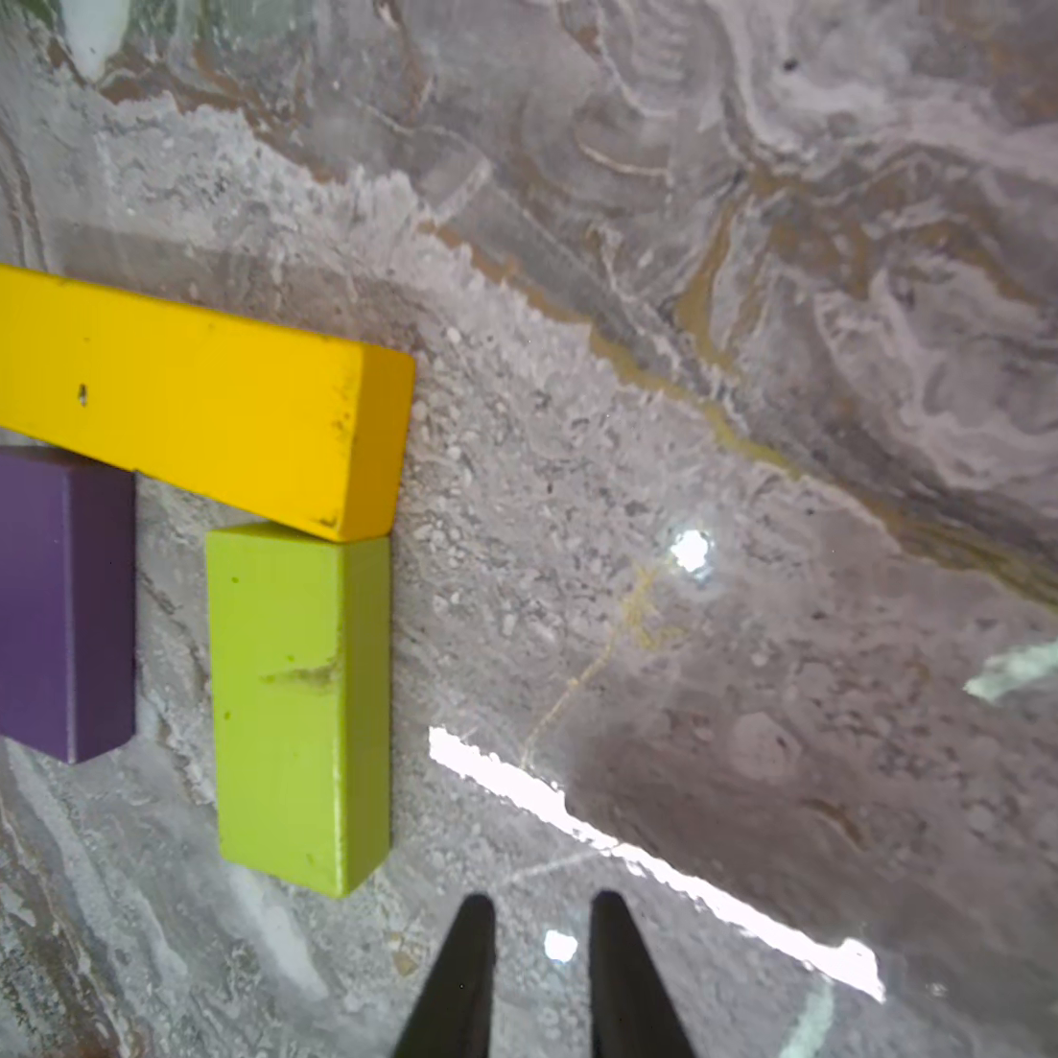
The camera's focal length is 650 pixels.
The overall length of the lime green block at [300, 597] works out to 61 mm.
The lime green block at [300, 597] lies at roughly 109 mm from the camera.
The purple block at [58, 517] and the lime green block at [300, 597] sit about 61 mm from each other.
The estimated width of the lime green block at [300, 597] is 32 mm.
